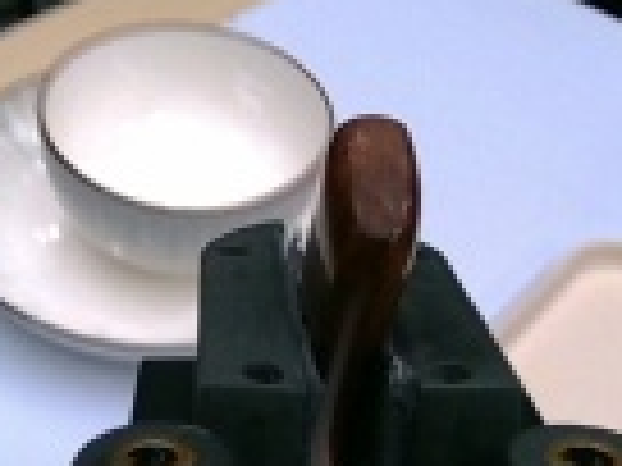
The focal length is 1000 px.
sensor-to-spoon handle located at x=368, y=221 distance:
85 millimeters
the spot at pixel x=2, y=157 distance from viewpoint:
431 millimeters
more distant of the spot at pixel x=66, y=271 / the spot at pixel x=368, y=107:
the spot at pixel x=368, y=107
